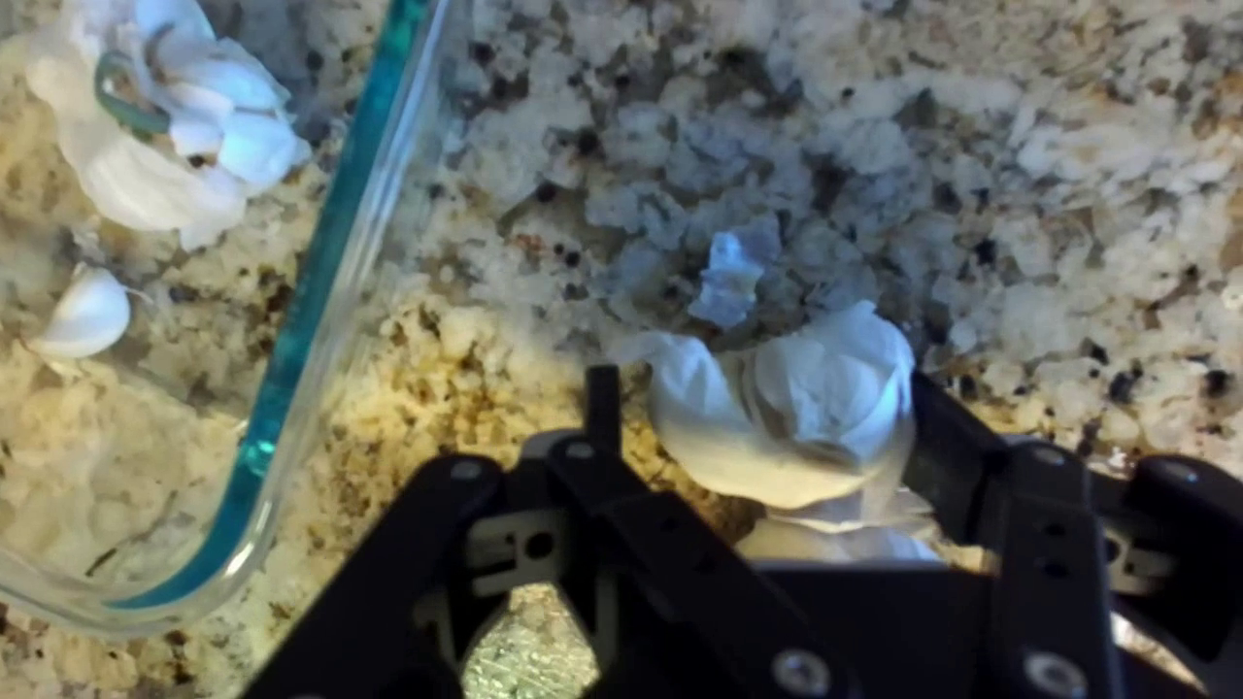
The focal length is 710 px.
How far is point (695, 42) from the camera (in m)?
0.17
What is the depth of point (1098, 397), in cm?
16.3
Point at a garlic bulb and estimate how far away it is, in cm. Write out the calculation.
Pixel: (88, 323)
Edges: (60, 358), (115, 279)
Span in pixels = √((115 − 60)² + (358 − 279)²) = 96 px
Real span ≈ 2.2 cm
Distance = focal length × real span / span in pixels = 710 × 2.2 / 96 = 16.3 cm
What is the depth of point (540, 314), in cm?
17.4
